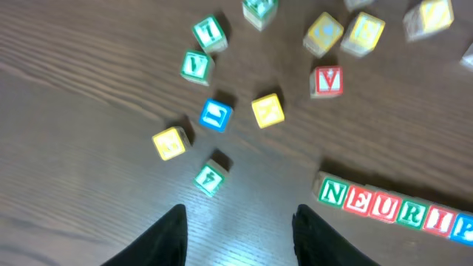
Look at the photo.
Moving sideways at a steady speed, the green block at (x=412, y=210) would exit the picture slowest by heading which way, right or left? Left.
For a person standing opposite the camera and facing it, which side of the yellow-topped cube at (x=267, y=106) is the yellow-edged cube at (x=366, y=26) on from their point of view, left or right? Left.
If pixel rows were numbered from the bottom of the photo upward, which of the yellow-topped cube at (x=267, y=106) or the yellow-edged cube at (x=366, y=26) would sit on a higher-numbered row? The yellow-edged cube.
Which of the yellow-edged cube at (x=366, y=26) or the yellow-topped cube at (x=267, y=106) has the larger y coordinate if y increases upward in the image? The yellow-edged cube.
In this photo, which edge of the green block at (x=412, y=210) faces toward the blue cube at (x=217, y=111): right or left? Left.
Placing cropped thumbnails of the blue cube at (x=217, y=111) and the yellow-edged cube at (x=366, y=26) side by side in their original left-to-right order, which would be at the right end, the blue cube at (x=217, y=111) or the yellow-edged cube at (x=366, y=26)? The yellow-edged cube.
